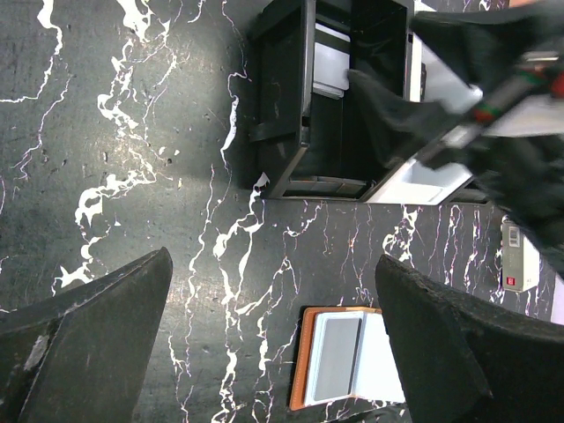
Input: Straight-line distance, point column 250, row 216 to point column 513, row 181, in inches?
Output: 7.8 inches
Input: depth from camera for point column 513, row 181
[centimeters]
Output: 19.6 centimeters
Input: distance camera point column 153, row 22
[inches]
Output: 10.2 inches
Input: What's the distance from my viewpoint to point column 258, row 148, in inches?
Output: 12.0 inches
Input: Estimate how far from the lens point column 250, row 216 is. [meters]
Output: 0.313 meters
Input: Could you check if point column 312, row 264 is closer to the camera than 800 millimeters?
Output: yes
